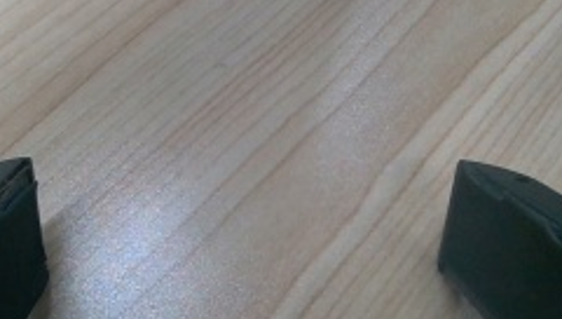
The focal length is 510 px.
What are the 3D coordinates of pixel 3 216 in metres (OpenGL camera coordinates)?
(-0.042, -0.009, -0.072)

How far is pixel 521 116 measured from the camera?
0.425ft

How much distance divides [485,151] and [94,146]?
8.9 centimetres

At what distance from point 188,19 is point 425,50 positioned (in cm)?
6.0

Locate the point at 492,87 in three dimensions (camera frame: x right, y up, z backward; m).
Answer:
(0.051, 0.017, -0.133)

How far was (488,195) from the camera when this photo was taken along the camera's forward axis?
8.3cm

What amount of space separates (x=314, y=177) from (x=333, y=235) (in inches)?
0.55

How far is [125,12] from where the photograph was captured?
12.9 cm

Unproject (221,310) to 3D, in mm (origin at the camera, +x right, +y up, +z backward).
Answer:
(-12, -29, -97)

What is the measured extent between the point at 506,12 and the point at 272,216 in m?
0.087

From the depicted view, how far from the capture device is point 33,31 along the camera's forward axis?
12.2 cm

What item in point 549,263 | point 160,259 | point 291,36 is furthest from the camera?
point 291,36

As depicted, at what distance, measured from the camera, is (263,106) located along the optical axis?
4.76 inches

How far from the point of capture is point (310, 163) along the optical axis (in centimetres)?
11.5

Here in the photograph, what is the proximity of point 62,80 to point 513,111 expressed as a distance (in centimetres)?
10.8

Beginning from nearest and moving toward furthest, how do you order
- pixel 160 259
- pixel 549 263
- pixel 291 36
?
pixel 549 263, pixel 160 259, pixel 291 36

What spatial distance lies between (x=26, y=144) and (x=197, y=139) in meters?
0.038

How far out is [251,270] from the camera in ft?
0.332

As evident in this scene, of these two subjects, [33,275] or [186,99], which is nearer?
[33,275]

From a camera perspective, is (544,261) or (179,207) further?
(179,207)

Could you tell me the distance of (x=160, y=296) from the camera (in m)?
0.096

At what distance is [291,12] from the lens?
136 millimetres

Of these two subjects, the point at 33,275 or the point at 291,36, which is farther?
the point at 291,36
